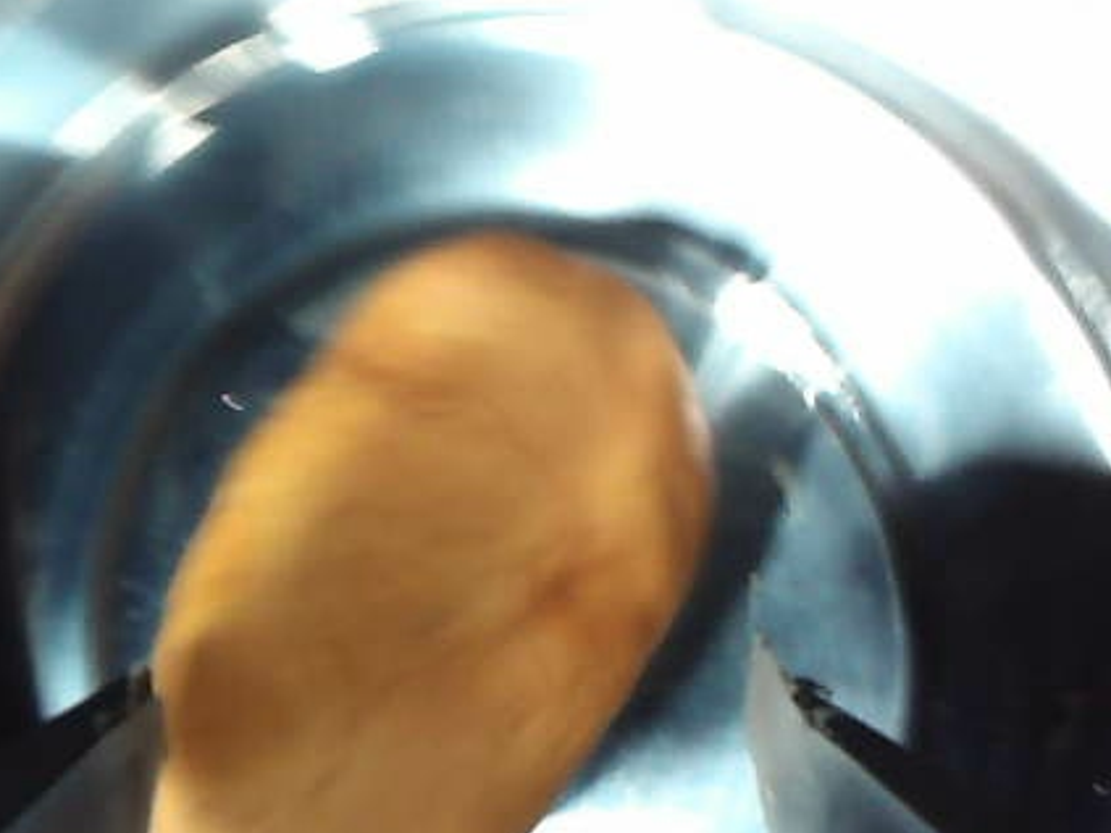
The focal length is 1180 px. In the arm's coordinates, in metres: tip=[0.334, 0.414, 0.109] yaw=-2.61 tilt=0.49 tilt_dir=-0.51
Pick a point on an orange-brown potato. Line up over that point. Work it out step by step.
Orange-brown potato: pixel (426, 608)
Spot straight below the gripper: (461, 701)
Gap right in the picture ≈ 0.000 m
Gap up in the picture ≈ 0.012 m
Picture right, in the arm's axes = (cos(yaw), sin(yaw)) = (cos(-2.61), sin(-2.61)) = (-0.862, -0.507)
Picture up, in the arm's axes = (-sin(yaw), cos(yaw)) = (0.507, -0.862)
Move = gap right * picture right + gap up * picture up = 0.000 * (-0.862, -0.507) + 0.012 * (0.507, -0.862) = (0.006, -0.010) m
Target = tip + move = (0.334, 0.414) + (0.006, -0.010) = (0.340, 0.404) m
Length of the move = sqrt(0.006^2 + (-0.010)^2) = 0.012 m
Lined up before moving (within 0.02 m)? 0.012 < 0.02, so yes
